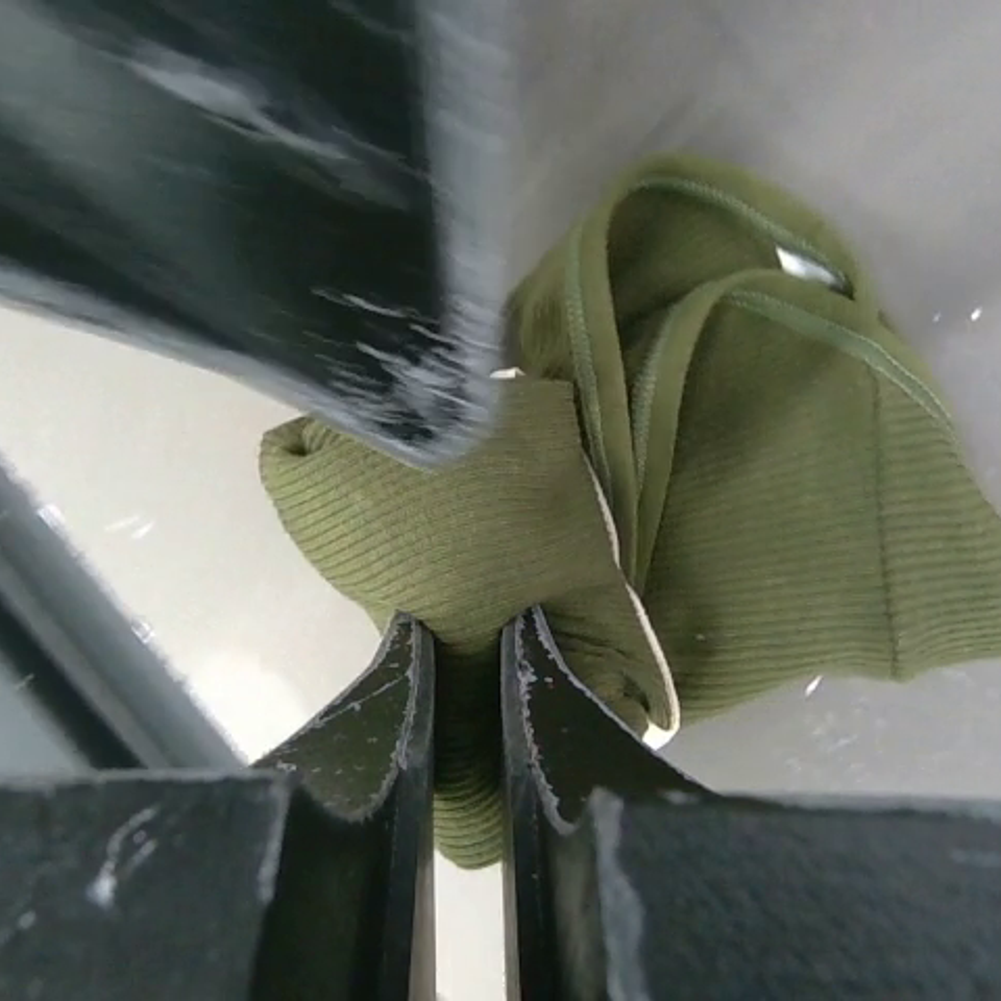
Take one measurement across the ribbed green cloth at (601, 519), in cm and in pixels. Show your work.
Actual size: about 9.3 cm
Opposite edges: (410, 612), (920, 365)
Size in pixels = sqrt((920 - 410)^2 + (612 - 365)^2) = 567 px
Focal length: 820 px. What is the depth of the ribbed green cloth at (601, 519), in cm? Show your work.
Distance from the camera = focal length * actual size / size in pixels = 820 * 9.3 / 567 = 13.4 cm
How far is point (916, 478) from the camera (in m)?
0.136
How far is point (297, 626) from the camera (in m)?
0.193
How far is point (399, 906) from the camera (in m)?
0.053
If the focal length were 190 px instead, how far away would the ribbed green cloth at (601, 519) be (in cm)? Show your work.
Distance from the camera = focal length * actual size / size in pixels = 190 * 9.3 / 567 = 3.1 cm
